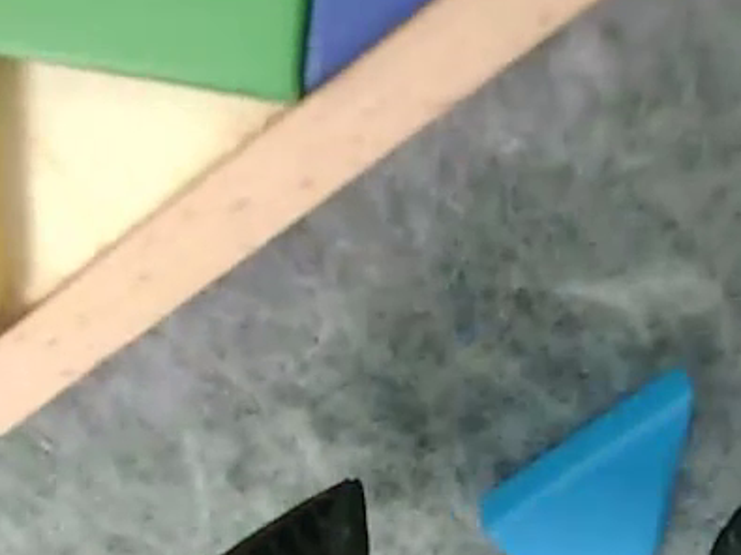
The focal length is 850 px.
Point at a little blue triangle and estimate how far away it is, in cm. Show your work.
Pixel: (595, 520)
Edges: (508, 478), (668, 516)
Size in the image = √((668 - 508)² + (516 - 478)²) = 164 px
Physical size ≈ 2.3 cm
Distance = focal length · physical size / size in the image = 850 · 2.3 / 164 = 11.9 cm
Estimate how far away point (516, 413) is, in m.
0.124
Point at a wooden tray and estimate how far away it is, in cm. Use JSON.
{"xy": [287, 171], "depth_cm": 10.4}
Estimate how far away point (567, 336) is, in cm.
11.9
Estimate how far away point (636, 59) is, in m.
0.101
